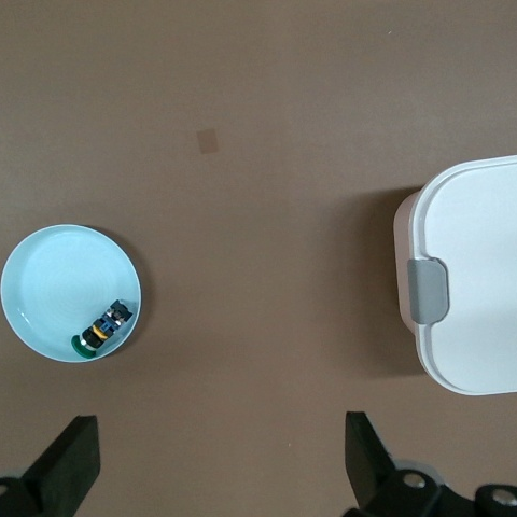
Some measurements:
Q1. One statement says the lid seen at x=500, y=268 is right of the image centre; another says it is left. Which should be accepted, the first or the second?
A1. The first

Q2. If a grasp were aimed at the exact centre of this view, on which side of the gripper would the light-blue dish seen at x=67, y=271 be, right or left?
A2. Left

